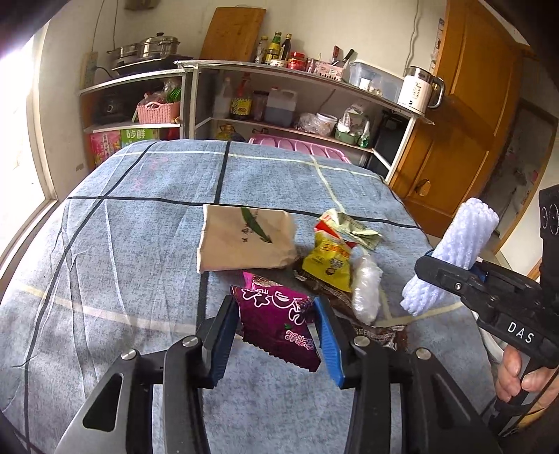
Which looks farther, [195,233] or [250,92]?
[250,92]

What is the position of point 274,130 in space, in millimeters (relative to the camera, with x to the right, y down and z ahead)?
(-16, -668, 1129)

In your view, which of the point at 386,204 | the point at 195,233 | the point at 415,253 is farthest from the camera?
the point at 386,204

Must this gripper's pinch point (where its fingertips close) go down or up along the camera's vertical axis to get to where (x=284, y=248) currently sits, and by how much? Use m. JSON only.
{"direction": "up", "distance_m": 0.031}

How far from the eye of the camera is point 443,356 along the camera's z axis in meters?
0.147

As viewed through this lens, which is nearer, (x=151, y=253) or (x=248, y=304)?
(x=248, y=304)

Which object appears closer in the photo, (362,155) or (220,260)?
(220,260)

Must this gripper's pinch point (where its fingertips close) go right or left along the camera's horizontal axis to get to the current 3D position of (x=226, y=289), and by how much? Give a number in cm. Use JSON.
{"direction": "left", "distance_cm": 4.1}

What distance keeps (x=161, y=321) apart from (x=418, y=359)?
16.1 centimetres

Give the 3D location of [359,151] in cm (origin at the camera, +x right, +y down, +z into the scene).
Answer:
(52.8, -59.4, 121.4)

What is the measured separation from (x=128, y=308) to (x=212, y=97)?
1211mm

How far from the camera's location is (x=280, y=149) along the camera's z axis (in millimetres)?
411

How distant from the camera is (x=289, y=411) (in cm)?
11.0

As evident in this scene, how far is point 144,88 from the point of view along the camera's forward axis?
0.729m

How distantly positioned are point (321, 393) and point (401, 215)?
12.21 inches

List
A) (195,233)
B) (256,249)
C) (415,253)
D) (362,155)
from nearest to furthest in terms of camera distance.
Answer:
1. (256,249)
2. (195,233)
3. (415,253)
4. (362,155)

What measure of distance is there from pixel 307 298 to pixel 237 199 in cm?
18.4

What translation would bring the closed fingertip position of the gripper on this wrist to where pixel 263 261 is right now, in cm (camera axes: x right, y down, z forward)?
(-1.0, -2.1, 3.9)

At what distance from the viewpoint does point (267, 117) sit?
104.8cm

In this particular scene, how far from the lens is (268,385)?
0.123 m

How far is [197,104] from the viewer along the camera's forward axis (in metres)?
0.812

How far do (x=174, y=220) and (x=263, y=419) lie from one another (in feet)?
0.671

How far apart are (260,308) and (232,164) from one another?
0.960 ft

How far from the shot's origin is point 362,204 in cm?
31.1

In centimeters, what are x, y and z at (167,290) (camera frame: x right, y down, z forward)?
(-8.9, 3.7, 15.6)

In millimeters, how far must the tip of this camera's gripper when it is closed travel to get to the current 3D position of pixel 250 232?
61

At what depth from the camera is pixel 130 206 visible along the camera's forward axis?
0.707 ft
